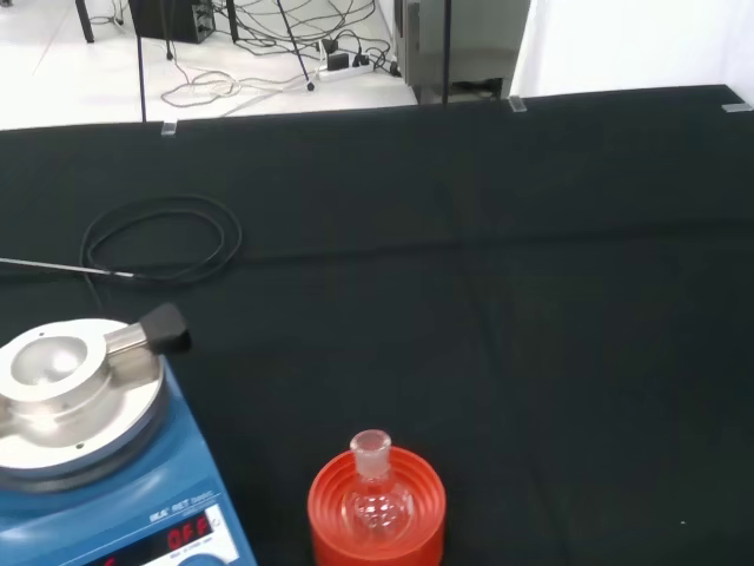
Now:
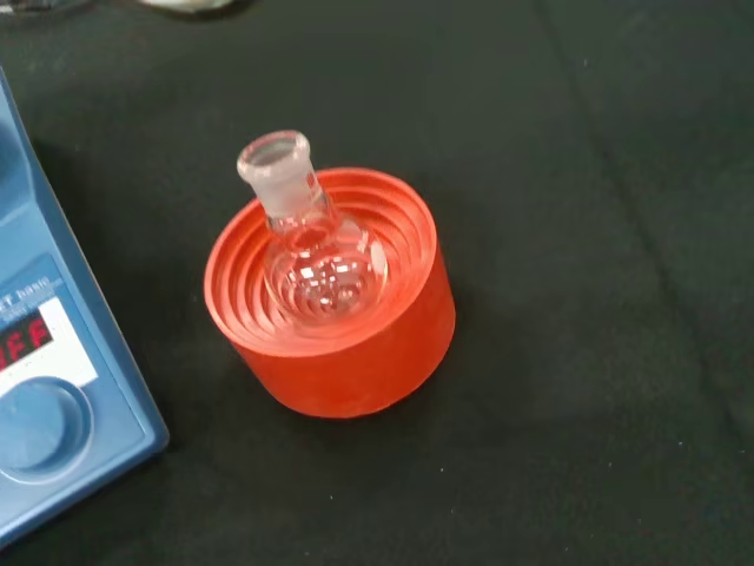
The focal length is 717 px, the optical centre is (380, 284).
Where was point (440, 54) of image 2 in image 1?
[432, 371]
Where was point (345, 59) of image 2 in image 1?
[372, 362]
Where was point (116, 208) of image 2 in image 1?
[219, 440]
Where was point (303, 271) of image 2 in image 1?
[369, 508]
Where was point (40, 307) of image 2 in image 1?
[206, 509]
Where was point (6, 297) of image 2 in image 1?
[185, 501]
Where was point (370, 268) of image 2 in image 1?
[404, 511]
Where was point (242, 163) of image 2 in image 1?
[353, 444]
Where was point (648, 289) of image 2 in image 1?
[550, 543]
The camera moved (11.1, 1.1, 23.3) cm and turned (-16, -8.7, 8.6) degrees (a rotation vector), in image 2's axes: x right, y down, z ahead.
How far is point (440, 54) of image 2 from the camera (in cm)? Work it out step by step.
Match in image 1: (432, 371)
Lens distortion: small
Without the rotation = (432, 371) rotated by (16, 8.7, -8.6) degrees = (542, 152)
Parallax in x = 542 - 440 = 102 px
Pixels from centre = 542 - 380 = 162 px
Depth = (focal length * move right - pixels from centre * move ahead) / parallax = (717 * 11.1 - 162 * 23.3) / 102 = (7958.7 - 3774.6) / 102 = 4184.1 / 102 = 41.0 cm
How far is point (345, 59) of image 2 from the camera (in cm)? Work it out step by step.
Match in image 1: (372, 362)
Lens distortion: small
Without the rotation = (372, 362) rotated by (16, 8.7, -8.6) degrees = (479, 152)
Parallax in x = 479 - 345 = 134 px
Pixels from centre = 479 - 380 = 99 px
Depth = (focal length * move right - pixels from centre * move ahead) / parallax = (717 * 11.1 - 99 * 23.3) / 134 = (7958.7 - 2306.7) / 134 = 5652 / 134 = 42.2 cm
